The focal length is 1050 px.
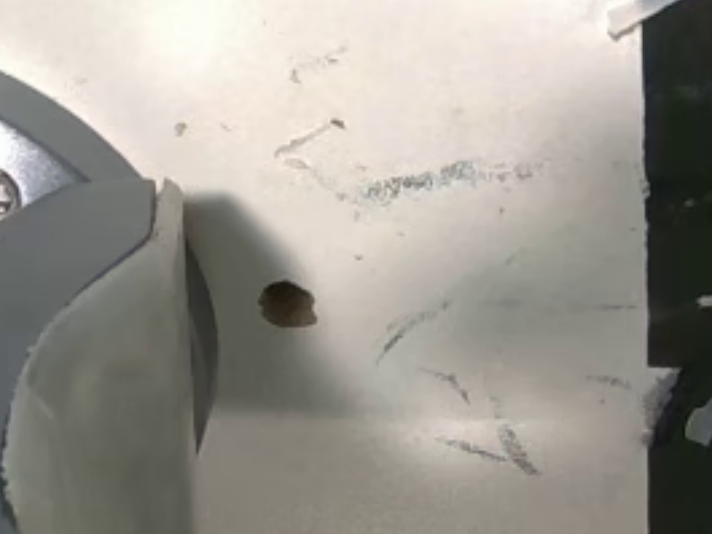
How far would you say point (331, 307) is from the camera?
0.551ft

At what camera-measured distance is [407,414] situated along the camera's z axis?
7.05 inches

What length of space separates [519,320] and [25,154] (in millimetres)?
78

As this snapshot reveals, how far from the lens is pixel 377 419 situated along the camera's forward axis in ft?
0.59

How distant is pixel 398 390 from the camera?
176 mm

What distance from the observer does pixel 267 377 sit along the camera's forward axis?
0.18m

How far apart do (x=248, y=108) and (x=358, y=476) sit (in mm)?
73

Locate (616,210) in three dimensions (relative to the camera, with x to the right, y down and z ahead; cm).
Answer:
(3.5, -0.8, 15.5)

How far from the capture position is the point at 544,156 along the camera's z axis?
0.15m

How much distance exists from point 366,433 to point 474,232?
44mm

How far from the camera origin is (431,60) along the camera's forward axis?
0.14m

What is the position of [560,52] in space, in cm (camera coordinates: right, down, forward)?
(2.6, -2.8, 14.2)

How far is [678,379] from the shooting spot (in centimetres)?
17.0

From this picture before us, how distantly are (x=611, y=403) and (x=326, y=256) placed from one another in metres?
0.05

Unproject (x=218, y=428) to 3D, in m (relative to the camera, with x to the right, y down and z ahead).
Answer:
(-0.024, 0.029, 0.184)

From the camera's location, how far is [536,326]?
6.56 inches

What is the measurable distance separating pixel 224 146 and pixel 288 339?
0.04 meters

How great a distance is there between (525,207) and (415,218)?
0.050 ft
